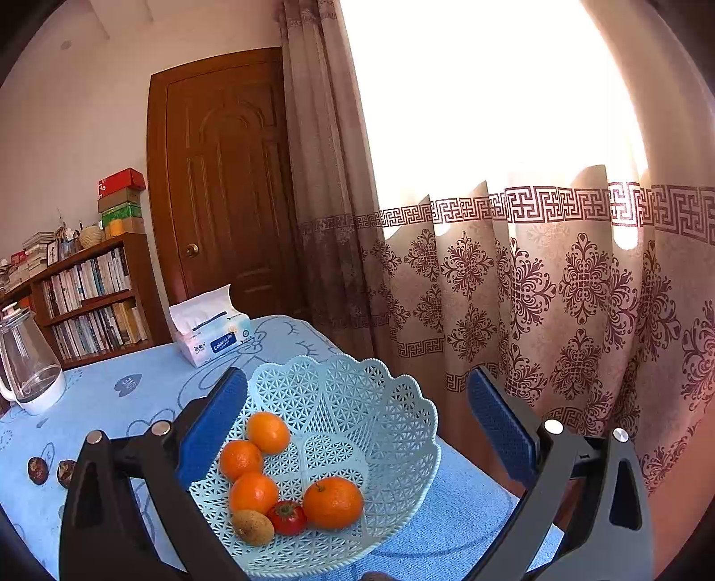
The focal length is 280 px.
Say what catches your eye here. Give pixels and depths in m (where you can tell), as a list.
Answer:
- tan fruit (253, 528)
- patterned curtain (536, 291): 0.318 m
- pale blue lattice basket (393, 402): 0.216 m
- red fruit (287, 517): 0.128 m

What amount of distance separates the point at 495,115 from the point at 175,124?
151.5 cm

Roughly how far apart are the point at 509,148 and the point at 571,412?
20.88 inches

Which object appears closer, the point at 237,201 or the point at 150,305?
the point at 150,305

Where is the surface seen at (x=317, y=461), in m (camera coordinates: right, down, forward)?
(-0.032, 0.143, 0.201)

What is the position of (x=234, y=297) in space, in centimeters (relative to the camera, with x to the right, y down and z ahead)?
(-62.8, 2.6, 134.4)

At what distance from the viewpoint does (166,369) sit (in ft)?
1.242

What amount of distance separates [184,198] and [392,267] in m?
1.142

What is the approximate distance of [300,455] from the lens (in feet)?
0.681

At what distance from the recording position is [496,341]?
58.7 cm

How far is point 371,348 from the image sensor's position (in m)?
1.140

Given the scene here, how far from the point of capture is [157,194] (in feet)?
3.623

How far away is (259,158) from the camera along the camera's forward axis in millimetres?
1265

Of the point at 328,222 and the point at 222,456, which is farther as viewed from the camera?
the point at 328,222

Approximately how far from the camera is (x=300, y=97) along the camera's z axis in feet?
3.017

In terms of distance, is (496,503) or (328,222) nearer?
(496,503)

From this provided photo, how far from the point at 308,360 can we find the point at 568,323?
40.1cm

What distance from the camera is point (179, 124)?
1.058m
